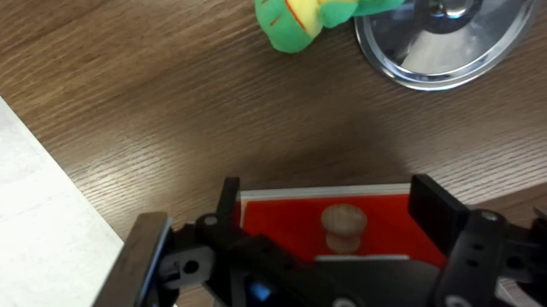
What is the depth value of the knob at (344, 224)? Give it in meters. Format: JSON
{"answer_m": 0.167}
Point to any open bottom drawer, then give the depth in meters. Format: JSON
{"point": null, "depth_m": null}
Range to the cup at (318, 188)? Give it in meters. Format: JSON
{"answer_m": null}
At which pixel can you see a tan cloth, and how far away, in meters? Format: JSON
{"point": null, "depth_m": null}
